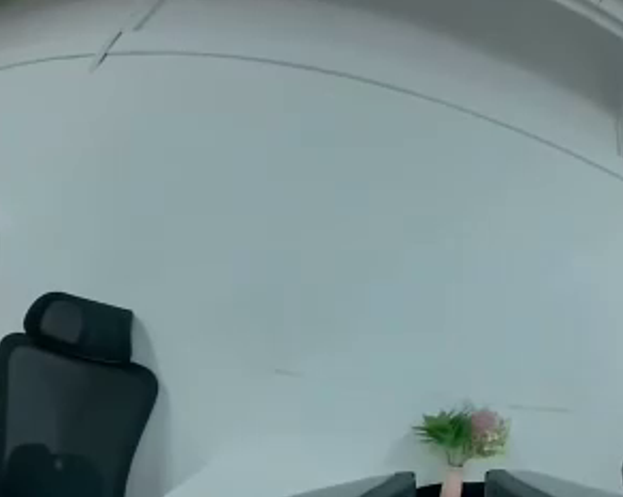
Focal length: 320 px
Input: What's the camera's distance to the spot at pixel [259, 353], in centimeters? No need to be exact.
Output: Approximately 94 centimeters.
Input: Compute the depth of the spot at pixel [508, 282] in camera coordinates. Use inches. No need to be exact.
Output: Approximately 37 inches.
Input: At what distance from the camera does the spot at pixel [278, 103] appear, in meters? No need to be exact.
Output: Approximately 1.23 meters.
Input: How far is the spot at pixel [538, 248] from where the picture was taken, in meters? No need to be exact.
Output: Approximately 0.96 meters.
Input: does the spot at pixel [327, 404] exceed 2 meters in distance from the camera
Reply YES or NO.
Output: NO.
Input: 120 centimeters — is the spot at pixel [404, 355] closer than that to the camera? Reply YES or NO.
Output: YES.
